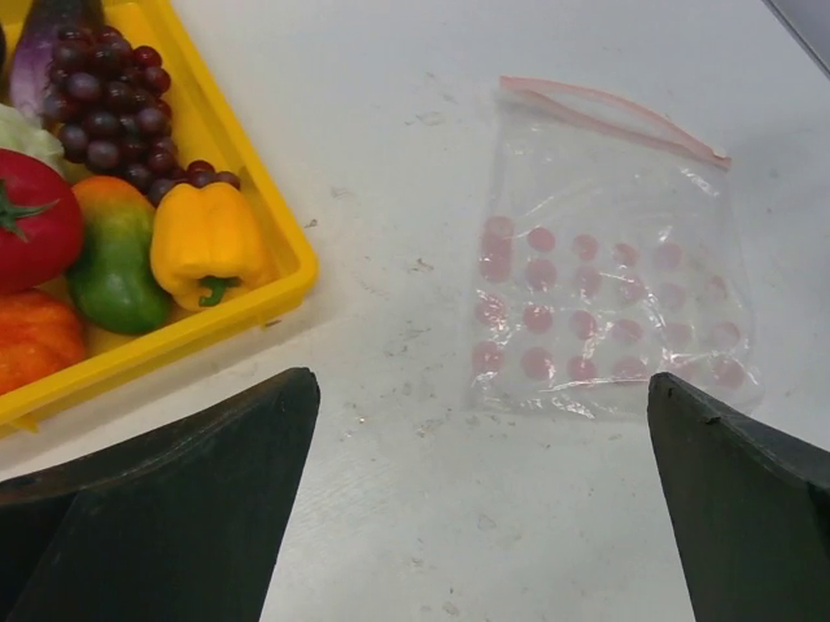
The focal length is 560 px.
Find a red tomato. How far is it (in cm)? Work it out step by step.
Pixel: (16, 207)
Opposite edges: (18, 153), (18, 290)
Size in the image = 290 - 153 = 137 px
Real size ≈ 7.8 cm
Depth = focal length · real size / size in the image = 560 · 7.8 / 137 = 31.9 cm
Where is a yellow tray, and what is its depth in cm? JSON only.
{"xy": [35, 401], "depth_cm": 31.3}
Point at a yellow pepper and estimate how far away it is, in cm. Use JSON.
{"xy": [210, 255], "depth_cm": 36.1}
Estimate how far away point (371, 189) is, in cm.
48.7
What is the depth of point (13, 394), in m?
0.31
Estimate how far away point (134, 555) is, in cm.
7.6
